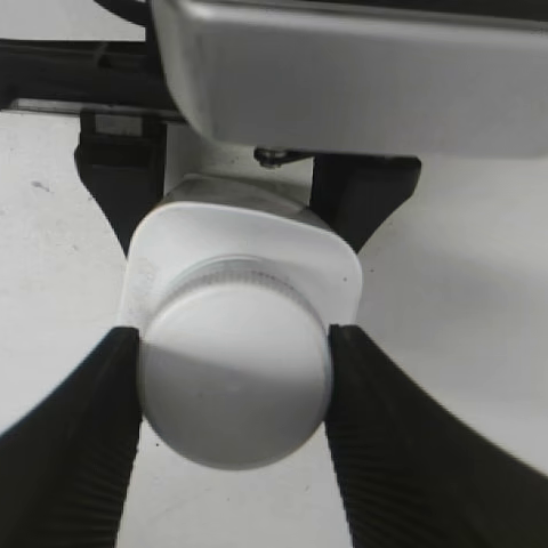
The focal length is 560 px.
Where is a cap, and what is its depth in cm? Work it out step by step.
Position in the image: (235, 383)
Endpoints: (163, 301), (308, 439)
Apparent span = √((308 − 163)² + (439 − 301)²) = 200 px
Physical span ≈ 3.8 cm
Depth = focal length × physical span ÷ apparent span = 560 × 3.8 ÷ 200 = 10.6 cm
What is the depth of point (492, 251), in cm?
23.4
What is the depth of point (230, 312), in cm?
10.4
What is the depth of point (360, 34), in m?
0.08
